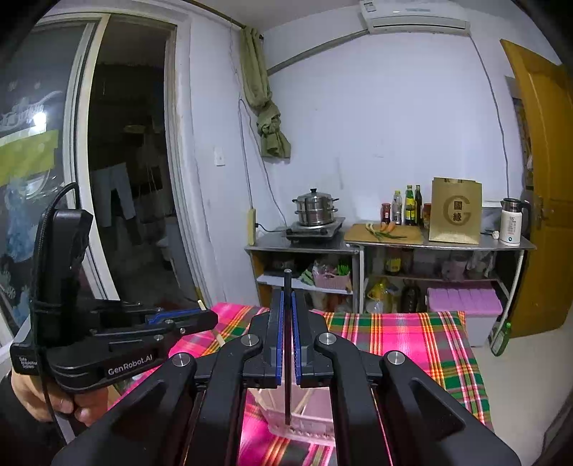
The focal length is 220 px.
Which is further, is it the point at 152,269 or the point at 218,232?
the point at 152,269

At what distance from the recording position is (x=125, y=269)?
2237mm

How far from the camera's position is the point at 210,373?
6.3cm

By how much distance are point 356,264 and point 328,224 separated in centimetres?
29.7

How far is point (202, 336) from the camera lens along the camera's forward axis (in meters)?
0.572

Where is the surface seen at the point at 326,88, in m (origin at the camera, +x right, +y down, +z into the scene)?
(0.307, -1.120, 1.319)

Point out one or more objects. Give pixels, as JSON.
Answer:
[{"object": "black chopstick", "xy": [287, 344]}]

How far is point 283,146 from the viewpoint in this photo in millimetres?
1578

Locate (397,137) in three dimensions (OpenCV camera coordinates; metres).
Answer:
(0.754, -0.689, 1.227)

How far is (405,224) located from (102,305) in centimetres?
152.8

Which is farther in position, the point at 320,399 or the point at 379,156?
the point at 379,156

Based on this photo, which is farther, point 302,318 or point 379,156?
point 379,156

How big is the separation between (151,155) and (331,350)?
3124 millimetres

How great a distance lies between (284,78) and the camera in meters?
1.422

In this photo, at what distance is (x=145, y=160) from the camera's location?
7.561 feet

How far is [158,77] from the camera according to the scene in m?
2.080

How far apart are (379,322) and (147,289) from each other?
274.3 centimetres

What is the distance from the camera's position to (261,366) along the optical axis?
0.068 m
